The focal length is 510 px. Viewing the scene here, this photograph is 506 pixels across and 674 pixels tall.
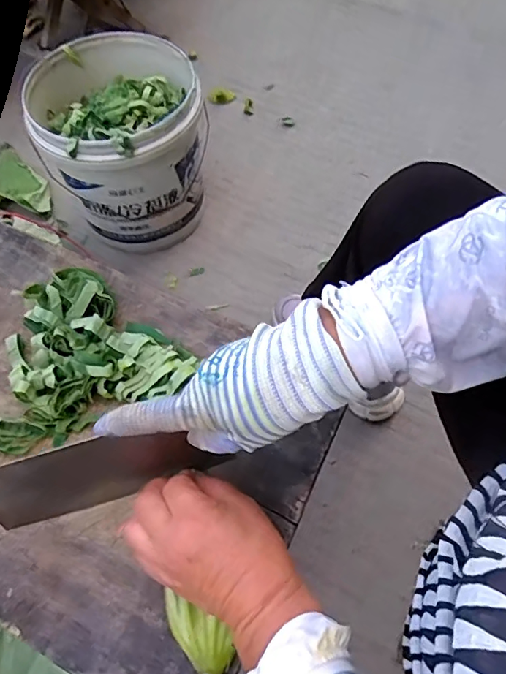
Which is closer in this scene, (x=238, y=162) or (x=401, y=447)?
(x=401, y=447)

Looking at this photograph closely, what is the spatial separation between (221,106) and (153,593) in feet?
3.399

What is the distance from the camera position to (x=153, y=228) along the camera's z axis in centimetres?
88.5

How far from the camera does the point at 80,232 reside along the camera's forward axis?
96.5 centimetres

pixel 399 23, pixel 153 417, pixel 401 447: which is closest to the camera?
pixel 153 417

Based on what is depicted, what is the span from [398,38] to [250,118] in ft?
1.508

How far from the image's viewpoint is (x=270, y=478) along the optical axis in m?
0.404

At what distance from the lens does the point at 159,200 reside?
2.741 ft

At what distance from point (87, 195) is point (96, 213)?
0.136 ft

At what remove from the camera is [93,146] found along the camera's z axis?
2.333 feet

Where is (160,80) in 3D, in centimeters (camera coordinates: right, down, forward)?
(-15.1, -41.8, 83.1)

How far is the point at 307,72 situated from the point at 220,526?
113.2cm

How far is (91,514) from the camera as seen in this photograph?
393 mm

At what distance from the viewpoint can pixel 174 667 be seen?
346 mm

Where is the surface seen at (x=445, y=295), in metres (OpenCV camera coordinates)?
(0.109, -0.023, 0.289)

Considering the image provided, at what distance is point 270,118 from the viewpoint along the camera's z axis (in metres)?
1.110

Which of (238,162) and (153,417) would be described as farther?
(238,162)

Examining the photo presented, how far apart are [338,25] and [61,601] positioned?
55.77 inches

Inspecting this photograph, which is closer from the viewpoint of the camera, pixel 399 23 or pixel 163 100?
pixel 163 100

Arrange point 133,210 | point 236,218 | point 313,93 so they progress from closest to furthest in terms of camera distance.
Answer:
point 133,210 < point 236,218 < point 313,93

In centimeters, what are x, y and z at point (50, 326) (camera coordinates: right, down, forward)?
(-17.6, -0.9, 44.3)

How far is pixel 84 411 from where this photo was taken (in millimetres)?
432

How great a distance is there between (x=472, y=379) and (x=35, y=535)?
13.20 inches
